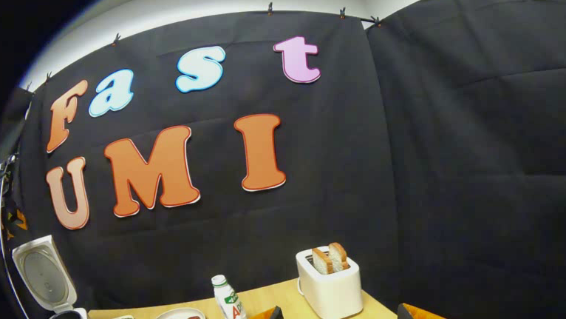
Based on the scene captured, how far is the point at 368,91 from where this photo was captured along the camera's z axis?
1.049 meters

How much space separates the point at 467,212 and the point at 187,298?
44.79 inches

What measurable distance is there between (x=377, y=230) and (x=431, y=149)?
18.10 inches

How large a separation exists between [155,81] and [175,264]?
0.812 m

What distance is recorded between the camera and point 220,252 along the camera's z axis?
81.4 centimetres

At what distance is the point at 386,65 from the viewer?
3.315ft

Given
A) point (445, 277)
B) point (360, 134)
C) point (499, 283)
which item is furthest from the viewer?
point (360, 134)

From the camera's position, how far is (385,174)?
3.215ft

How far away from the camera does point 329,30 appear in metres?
1.061

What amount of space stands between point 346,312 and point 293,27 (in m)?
1.293

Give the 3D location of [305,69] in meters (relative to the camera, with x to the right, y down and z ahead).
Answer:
(0.077, -0.462, 0.997)

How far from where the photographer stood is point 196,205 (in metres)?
0.818

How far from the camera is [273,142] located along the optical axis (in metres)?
0.910

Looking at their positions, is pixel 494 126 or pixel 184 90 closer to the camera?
pixel 494 126

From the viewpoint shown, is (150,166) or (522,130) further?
(150,166)

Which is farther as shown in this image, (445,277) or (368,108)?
(368,108)

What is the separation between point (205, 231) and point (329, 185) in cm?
52.1

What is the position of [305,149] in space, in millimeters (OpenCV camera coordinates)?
(87, -43, 935)

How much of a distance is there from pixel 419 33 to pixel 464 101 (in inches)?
17.78

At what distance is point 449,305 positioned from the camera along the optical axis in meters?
0.578

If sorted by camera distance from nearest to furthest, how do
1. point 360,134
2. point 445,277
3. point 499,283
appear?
point 499,283
point 445,277
point 360,134

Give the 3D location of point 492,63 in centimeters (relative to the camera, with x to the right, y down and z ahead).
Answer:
(63.9, -42.6, 49.8)

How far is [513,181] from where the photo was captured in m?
0.453
